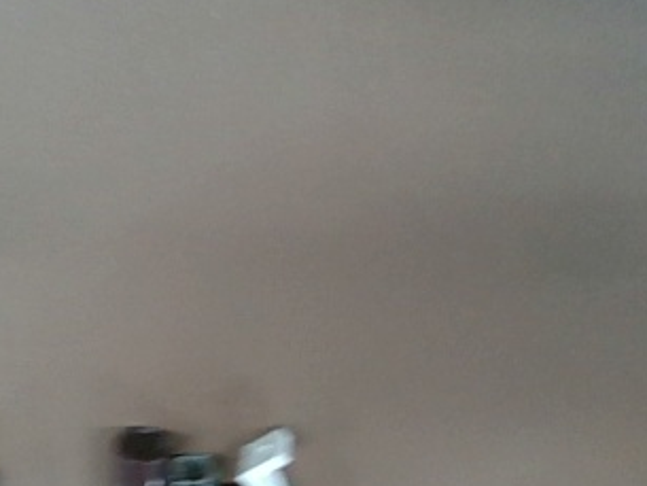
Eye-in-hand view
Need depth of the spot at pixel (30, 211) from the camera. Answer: It's about 14.8 in away.
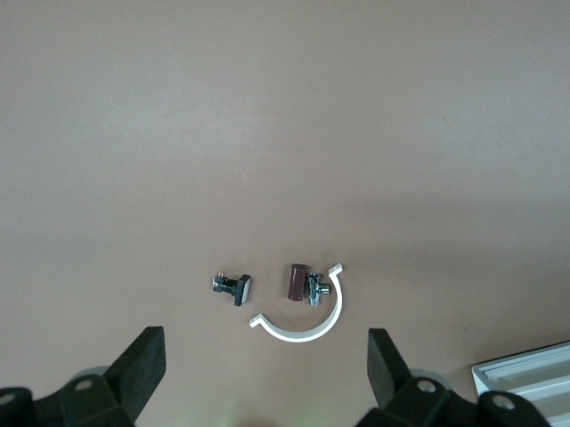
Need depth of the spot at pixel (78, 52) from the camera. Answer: It's about 22.6 in away.
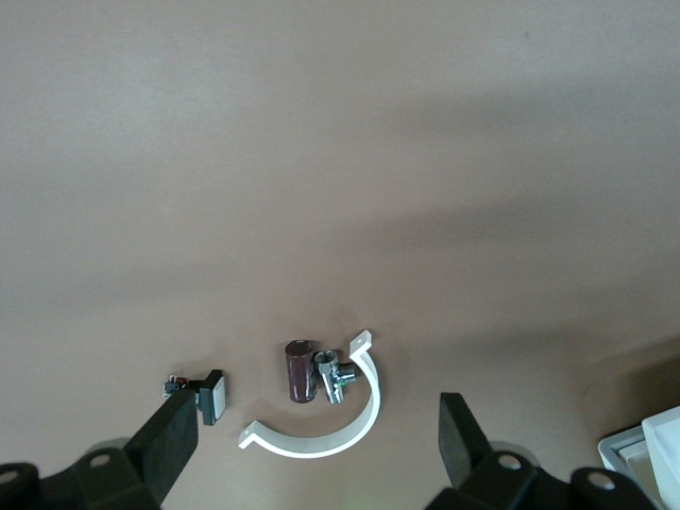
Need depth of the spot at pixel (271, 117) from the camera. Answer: It's about 14.0 in away.
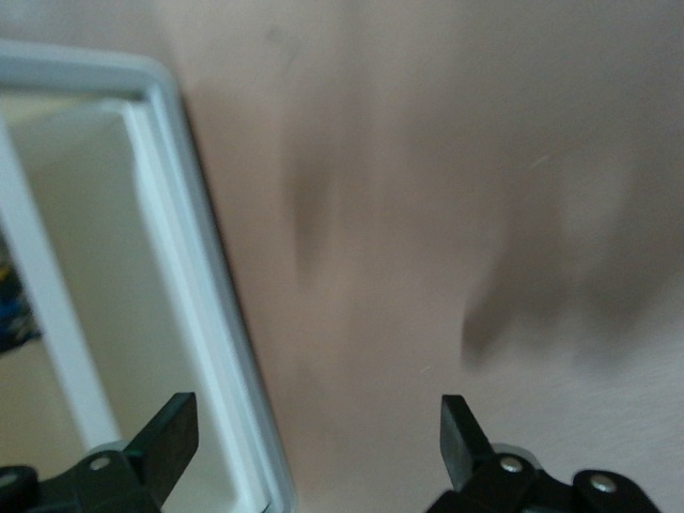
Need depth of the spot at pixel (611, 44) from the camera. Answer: It's about 4.5 in away.
